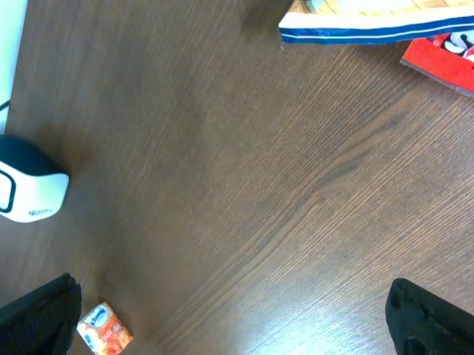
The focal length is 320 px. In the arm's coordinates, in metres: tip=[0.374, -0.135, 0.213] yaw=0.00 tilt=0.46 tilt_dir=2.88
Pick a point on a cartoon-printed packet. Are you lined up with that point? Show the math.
Cartoon-printed packet: at (321, 21)
Going straight down, the gripper lands at: (340, 146)
Error right in the image ≈ -0.010 m
Error up in the image ≈ 0.093 m
Image right, in the arm's axes = (cos(yaw), sin(yaw)) = (cos(0.00), sin(0.00)) = (1.000, 0.000)
Image up, in the arm's axes = (-sin(yaw), cos(yaw)) = (0.000, 1.000)
Move = error right × image right + error up × image up = -0.010 × (1.000, 0.000) + 0.093 × (0.000, 1.000) = (-0.010, 0.093) m
Target = tip + move = (0.374, -0.135) + (-0.010, 0.093) = (0.364, -0.042) m
Length of the move = √((-0.010)² + 0.093²) = 0.094 m
Lined up (within 0.02 m)? 0.094 ≥ 0.02, so no
